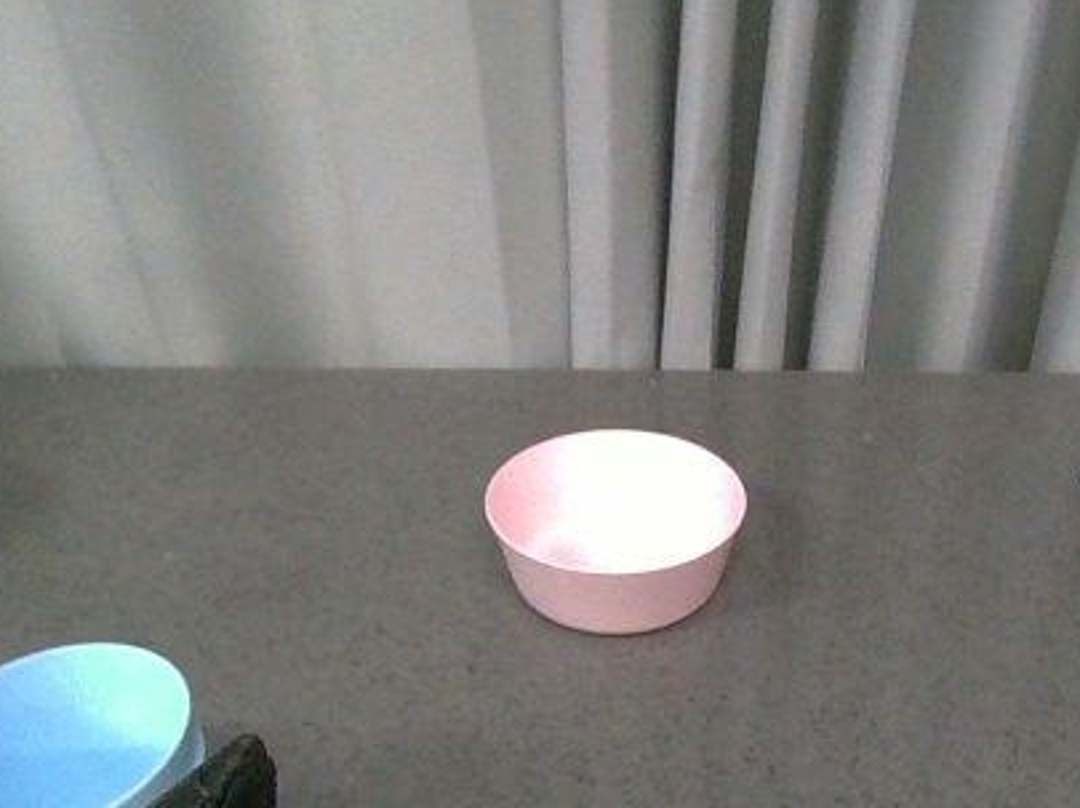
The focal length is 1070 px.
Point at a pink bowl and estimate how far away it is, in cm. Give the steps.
Location: (612, 521)
Opposite edges: (494, 532), (737, 532)
Size in the image = 737 − 494 = 243 px
True size ≈ 11.2 cm
Distance = focal length × true size / size in the image = 1070 × 11.2 / 243 = 49.3 cm
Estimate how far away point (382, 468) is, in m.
0.605
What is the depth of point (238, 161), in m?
0.655
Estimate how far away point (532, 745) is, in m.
0.422
